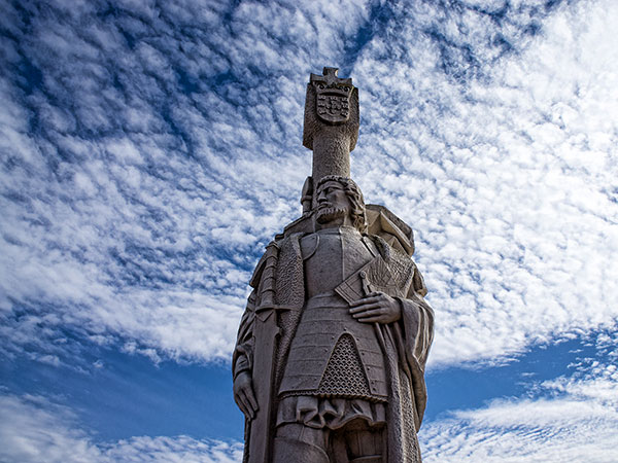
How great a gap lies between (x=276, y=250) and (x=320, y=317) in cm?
122

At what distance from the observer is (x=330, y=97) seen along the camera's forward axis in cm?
875

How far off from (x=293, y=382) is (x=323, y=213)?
221cm

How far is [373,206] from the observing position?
734cm

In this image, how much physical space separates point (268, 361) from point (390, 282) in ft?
5.47

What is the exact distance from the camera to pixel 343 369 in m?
4.97

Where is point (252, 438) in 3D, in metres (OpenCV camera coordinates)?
(-0.54, 1.98, 5.09)

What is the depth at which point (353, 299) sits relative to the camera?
5547mm

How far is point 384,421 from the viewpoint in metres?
4.89

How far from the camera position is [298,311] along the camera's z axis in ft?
18.4

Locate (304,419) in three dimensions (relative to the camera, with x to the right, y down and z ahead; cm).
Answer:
(-4, 170, 482)

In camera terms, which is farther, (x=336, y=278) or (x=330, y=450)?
(x=336, y=278)

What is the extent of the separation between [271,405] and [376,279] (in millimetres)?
1796

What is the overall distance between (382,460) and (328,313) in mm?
1463

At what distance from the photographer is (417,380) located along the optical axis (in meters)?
5.47

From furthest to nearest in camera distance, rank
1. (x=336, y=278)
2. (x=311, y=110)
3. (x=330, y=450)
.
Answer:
(x=311, y=110)
(x=336, y=278)
(x=330, y=450)

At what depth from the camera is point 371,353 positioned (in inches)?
205

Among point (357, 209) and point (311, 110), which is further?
point (311, 110)

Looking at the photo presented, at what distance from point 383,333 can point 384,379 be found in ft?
1.66

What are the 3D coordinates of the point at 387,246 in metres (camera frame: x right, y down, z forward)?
(0.95, 0.18, 6.39)

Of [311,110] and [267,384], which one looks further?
[311,110]

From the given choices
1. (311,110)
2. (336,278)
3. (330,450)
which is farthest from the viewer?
(311,110)

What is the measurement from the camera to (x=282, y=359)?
5293 mm
